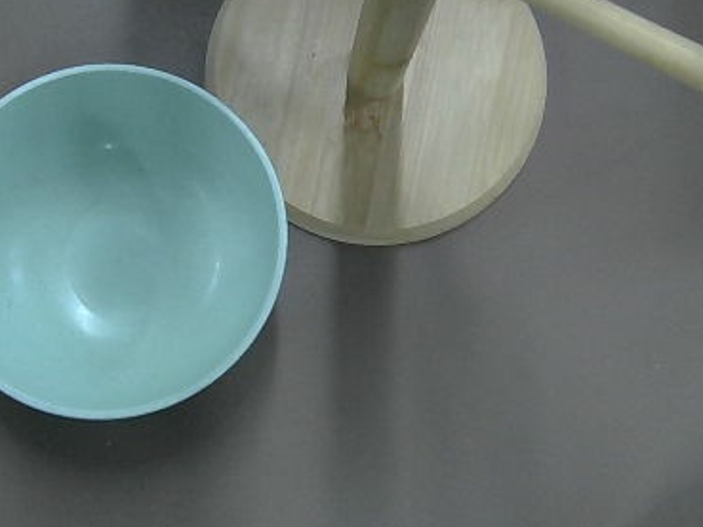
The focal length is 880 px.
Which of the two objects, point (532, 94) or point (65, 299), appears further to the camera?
point (532, 94)

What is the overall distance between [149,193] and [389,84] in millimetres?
110

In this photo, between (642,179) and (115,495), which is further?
(642,179)

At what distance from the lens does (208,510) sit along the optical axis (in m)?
0.364

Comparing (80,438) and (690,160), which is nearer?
(80,438)

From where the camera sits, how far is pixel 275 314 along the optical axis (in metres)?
0.378

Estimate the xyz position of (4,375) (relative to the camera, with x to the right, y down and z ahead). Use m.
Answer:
(-0.126, 0.041, 0.312)

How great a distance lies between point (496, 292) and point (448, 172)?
56mm

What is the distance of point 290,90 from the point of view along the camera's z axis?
0.382m

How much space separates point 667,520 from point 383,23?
0.780ft

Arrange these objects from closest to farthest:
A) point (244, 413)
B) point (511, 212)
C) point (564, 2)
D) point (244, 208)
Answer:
point (564, 2) → point (244, 208) → point (244, 413) → point (511, 212)

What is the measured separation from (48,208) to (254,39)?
0.116 meters

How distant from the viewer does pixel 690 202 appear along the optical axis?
1.323ft

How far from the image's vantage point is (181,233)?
1.202ft

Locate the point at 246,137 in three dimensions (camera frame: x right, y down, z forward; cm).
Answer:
(-4.0, -4.8, 33.0)

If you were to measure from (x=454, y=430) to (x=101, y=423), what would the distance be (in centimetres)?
14.9

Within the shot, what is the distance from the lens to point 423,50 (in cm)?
38.9

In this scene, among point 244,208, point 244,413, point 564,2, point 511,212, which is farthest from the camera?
point 511,212

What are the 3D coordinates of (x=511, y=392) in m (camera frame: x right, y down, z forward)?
(0.068, 0.055, 0.383)

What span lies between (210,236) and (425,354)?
10.5cm

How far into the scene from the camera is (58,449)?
362 millimetres

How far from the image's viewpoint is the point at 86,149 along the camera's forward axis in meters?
0.357

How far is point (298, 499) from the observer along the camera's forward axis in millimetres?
368
